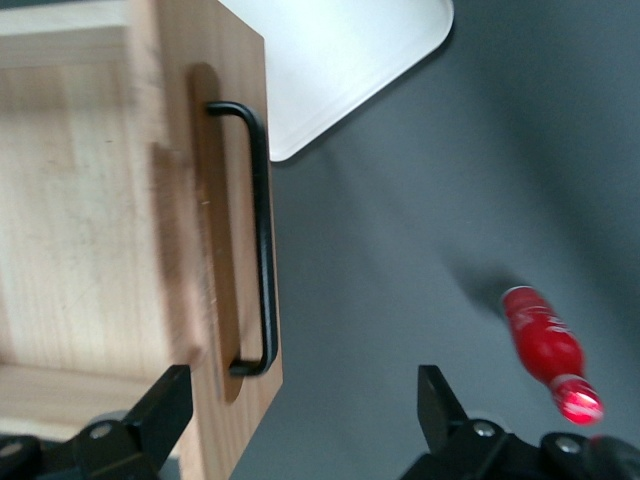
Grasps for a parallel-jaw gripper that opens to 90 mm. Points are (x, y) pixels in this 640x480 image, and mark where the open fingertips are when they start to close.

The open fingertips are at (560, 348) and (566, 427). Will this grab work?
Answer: Yes

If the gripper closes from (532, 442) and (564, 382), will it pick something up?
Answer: No

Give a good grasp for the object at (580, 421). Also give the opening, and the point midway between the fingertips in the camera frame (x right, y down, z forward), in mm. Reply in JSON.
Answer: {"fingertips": [[560, 422], [588, 354]], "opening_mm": 63, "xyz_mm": [193, 116, 296]}

